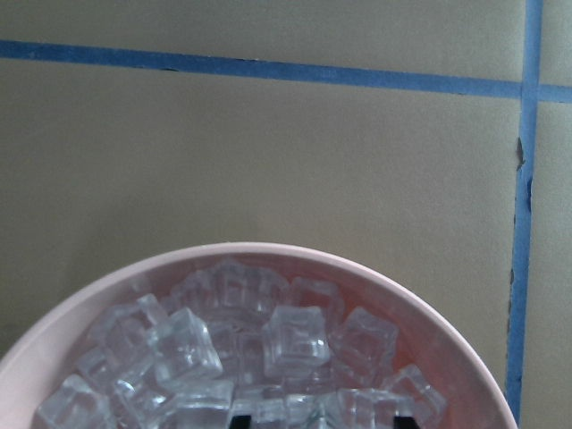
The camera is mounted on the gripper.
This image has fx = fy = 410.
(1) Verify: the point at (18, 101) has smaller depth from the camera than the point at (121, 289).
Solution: No
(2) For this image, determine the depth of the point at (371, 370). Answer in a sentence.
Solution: The point at (371, 370) sits 0.178 metres from the camera.
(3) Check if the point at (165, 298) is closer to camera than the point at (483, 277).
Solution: Yes
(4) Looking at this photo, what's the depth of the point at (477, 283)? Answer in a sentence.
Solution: The point at (477, 283) is at a depth of 0.245 metres.
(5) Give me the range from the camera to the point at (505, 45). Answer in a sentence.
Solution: The range from the camera to the point at (505, 45) is 0.247 metres.
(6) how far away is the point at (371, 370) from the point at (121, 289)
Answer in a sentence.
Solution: The segment joining the point at (121, 289) and the point at (371, 370) has a length of 0.108 metres.
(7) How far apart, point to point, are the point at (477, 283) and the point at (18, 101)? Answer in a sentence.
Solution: Going straight from the point at (477, 283) to the point at (18, 101) covers 0.285 metres.
